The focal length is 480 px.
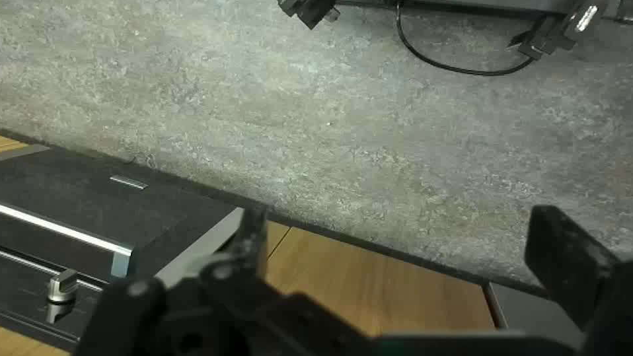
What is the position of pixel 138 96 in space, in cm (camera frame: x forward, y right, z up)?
(130.0, -48.6, 22.2)

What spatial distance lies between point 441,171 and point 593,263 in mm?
1097

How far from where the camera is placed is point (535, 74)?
111.7 cm

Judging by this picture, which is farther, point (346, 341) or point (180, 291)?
point (180, 291)

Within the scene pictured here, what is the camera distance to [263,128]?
1.26m

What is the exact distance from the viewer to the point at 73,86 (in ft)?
4.34

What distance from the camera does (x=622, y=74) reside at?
1083 mm

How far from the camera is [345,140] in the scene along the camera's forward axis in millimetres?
1228

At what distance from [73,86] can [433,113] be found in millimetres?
975

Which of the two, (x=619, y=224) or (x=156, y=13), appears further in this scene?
(x=156, y=13)

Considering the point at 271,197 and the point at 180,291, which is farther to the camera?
the point at 271,197

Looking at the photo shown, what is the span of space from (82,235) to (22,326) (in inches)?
8.01

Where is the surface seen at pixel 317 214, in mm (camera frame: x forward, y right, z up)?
(1283, 2, -97)

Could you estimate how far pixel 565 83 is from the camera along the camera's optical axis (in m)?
1.11

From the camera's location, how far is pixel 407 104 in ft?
3.88

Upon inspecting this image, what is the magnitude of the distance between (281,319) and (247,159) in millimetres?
1211

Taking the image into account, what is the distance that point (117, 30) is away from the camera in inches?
49.80
